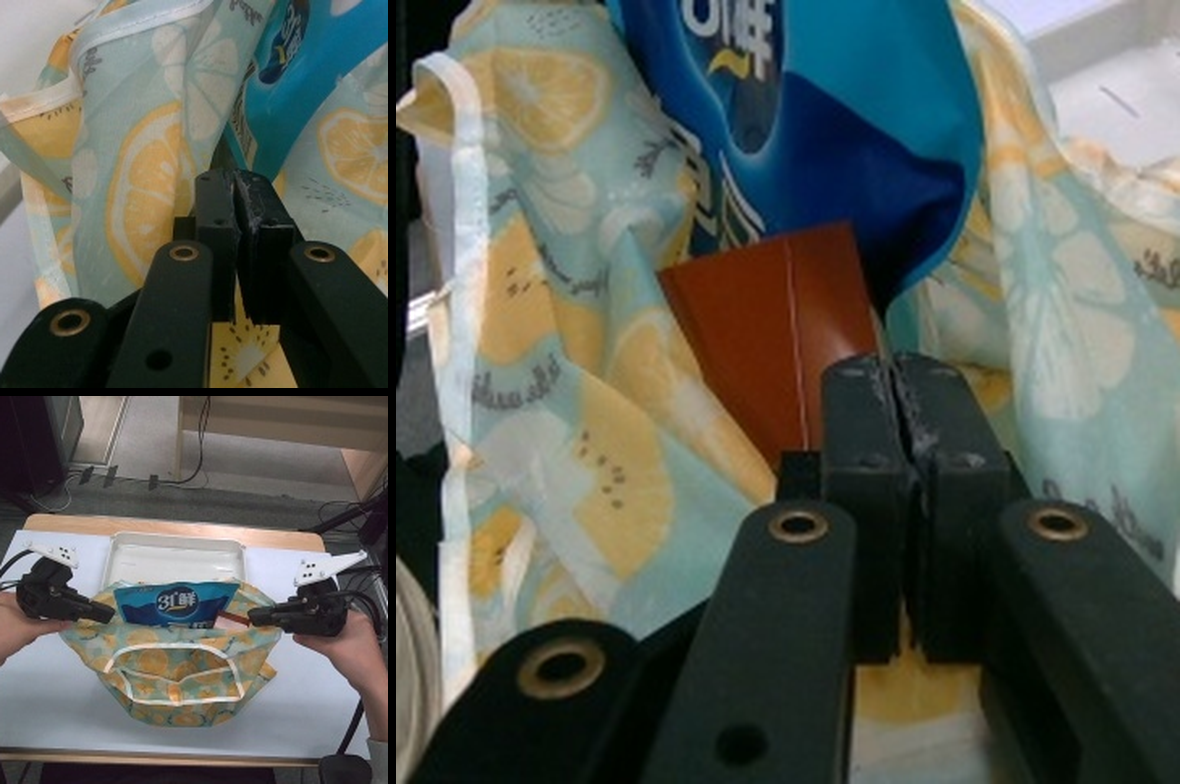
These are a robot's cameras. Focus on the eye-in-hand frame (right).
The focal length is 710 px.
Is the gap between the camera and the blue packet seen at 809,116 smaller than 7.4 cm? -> Nope.
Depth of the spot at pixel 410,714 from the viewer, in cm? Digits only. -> 33.4
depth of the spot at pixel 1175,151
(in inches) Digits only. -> 14.7
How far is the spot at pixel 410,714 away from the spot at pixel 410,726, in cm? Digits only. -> 0.6
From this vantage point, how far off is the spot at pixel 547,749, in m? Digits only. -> 0.052
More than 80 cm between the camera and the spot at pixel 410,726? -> Nope.
